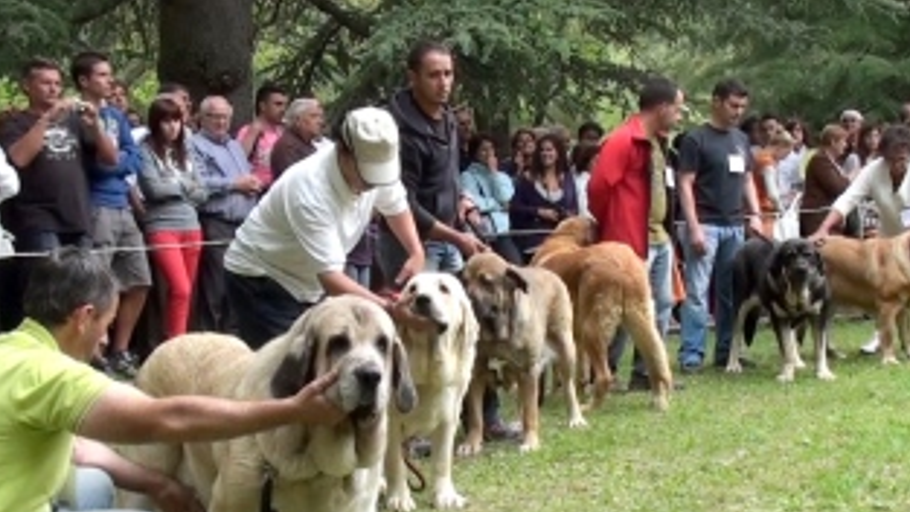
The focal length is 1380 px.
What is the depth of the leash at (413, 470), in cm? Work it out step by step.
Edges: (408, 443), (417, 492)
Physical size ≈ 24.9 cm
Apparent size = sqrt((417 - 408)^2 + (492 - 443)^2) = 50 px
Depth = focal length * physical size / apparent size = 1380 * 24.9 / 50 = 687.2 cm
